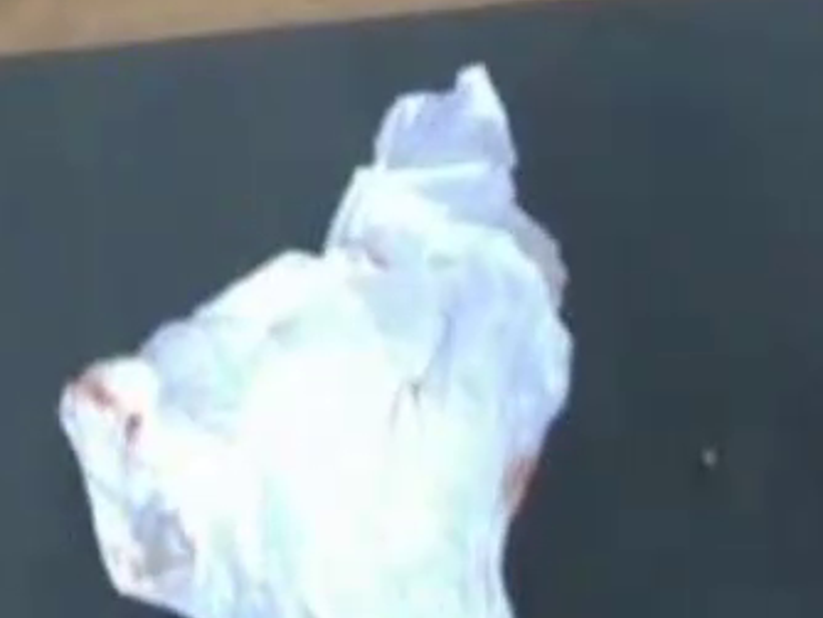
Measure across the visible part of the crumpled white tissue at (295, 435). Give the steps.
Physical span ~ 6.7 cm
Edge pixels: (60, 404), (534, 467)
Span in pixels = sqrt((534 - 60)**2 + (467 - 404)**2) = 478 px
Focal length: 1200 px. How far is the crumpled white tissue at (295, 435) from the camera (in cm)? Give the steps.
Depth = focal length * physical span / span in pixels = 1200 * 6.7 / 478 = 16.8 cm
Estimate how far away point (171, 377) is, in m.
0.171
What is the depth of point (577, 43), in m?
0.262
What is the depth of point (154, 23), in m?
0.258
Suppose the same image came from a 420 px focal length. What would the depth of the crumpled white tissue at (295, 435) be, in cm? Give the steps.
Depth = focal length * physical span / span in pixels = 420 * 6.7 / 478 = 5.9 cm
